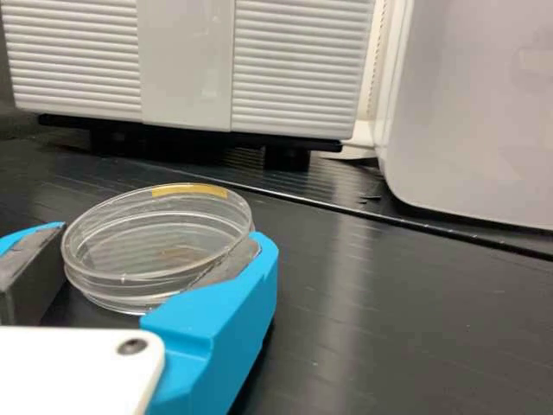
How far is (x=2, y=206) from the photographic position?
0.595 ft

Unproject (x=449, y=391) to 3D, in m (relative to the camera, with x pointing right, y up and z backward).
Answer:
(0.050, -0.054, -0.111)

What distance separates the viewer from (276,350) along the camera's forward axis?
4.69 inches

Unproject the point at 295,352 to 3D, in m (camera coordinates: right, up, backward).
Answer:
(0.006, -0.046, -0.119)

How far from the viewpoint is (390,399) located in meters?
0.11

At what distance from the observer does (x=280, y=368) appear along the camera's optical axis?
11.3 centimetres

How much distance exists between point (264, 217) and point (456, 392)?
10.9 centimetres

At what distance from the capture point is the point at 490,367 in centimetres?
12.0

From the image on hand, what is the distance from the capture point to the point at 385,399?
0.11 m

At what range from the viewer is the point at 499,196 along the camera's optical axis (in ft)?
0.64

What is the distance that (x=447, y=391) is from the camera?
4.37 inches
